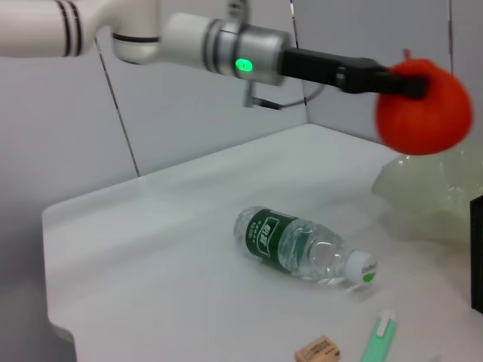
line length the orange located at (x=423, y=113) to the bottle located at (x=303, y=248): 7 inches
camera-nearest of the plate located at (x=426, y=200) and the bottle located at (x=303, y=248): the bottle
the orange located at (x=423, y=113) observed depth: 17 inches
